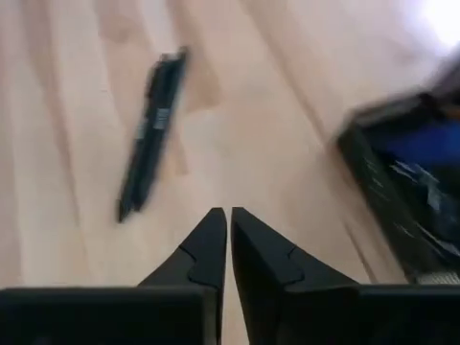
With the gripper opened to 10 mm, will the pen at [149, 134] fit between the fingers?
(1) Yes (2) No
(2) No
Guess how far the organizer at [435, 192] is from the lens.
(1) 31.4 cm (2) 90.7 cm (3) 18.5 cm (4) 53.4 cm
(3) 18.5 cm
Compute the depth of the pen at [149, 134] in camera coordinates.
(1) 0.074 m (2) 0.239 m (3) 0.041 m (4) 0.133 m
(2) 0.239 m
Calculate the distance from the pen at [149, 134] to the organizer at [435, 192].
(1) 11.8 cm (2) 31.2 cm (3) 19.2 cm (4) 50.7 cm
(3) 19.2 cm
